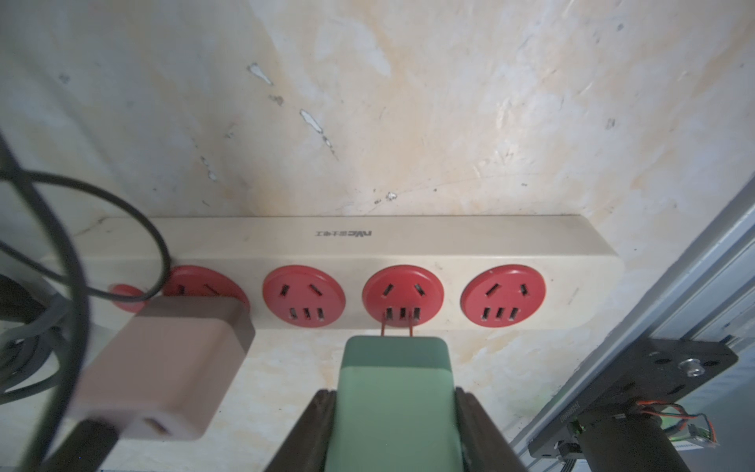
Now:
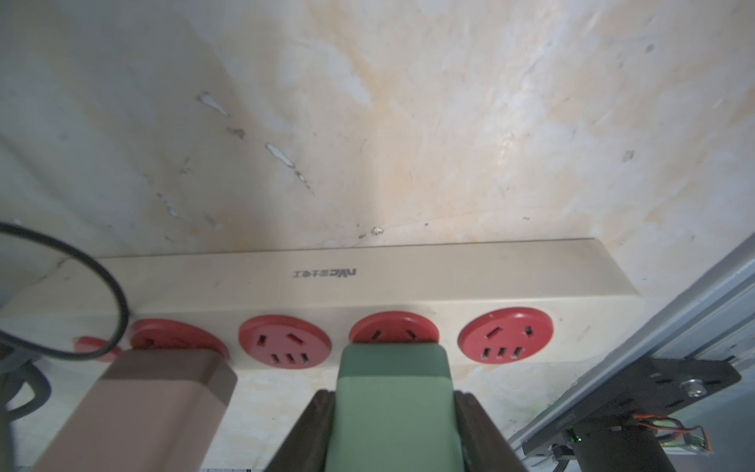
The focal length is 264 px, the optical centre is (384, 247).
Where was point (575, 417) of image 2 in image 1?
[579, 407]
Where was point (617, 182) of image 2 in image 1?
[602, 149]
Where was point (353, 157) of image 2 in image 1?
[373, 124]
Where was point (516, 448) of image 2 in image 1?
[521, 451]
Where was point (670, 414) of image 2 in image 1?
[673, 402]
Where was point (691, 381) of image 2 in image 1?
[689, 361]
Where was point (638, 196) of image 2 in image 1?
[622, 164]
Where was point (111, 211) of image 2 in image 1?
[159, 174]
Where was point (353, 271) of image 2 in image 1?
[368, 233]
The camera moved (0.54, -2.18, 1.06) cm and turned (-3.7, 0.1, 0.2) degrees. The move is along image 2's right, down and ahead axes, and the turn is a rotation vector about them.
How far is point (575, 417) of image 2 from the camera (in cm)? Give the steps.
Match in image 1: (579, 407)
Lens distortion: small, but non-square pixels can throw off triangulation
Estimated depth ≈ 22.0 cm
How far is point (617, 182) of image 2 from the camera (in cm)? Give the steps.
Match in image 1: (602, 149)
Lens distortion: small
Without the rotation = (602, 149) rotated by (3.7, -0.1, -0.2) degrees = (607, 128)
Shift in y = 128 − 182 = -54 px
Pixels from centre = 128 − 247 = -119 px
Depth = (focal length × move down − pixels from centre × move ahead) / shift = (264 × (-2.18) − (-119) × 1.06) / (-54) = (-575.52 − (-126.14)) / (-54) = -449.38 / (-54) = 8.3 cm
